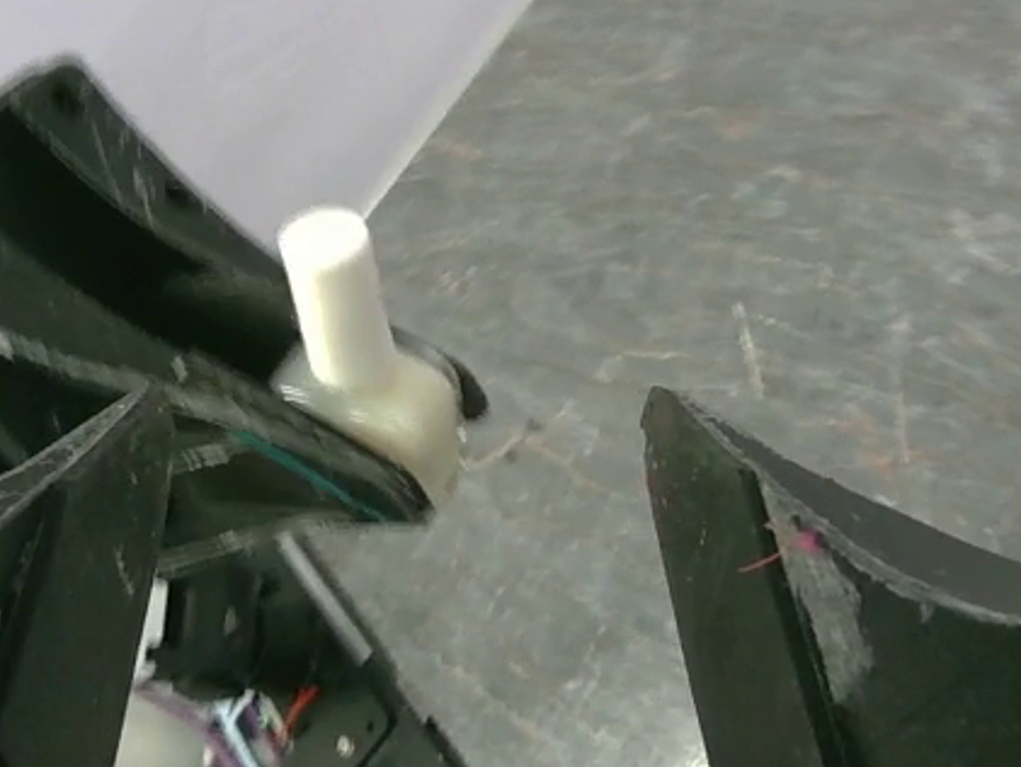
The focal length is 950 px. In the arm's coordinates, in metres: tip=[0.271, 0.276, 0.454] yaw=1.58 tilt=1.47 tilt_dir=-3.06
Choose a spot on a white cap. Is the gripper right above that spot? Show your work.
White cap: pixel (326, 246)
Going straight down, the gripper lands at: (940, 733)
Gap right in the picture ≈ -0.010 m
Gap up in the picture ≈ 0.029 m
Picture right, in the arm's axes = (cos(yaw), sin(yaw)) = (cos(1.58), sin(1.58)) = (-0.009, 1.000)
Picture up, in the arm's axes = (-sin(yaw), cos(yaw)) = (-1.000, -0.009)
Move = gap right * picture right + gap up * picture up = -0.010 * (-0.009, 1.000) + 0.029 * (-1.000, -0.009) = (-0.029, -0.010) m
Goal = tip + move = (0.271, 0.276) + (-0.029, -0.010) = (0.242, 0.266) m
Distance to move = sqrt((-0.029)^2 + (-0.010)^2) = 0.031 m
Lined up (within 0.02 m)? 0.031 >= 0.02, so no
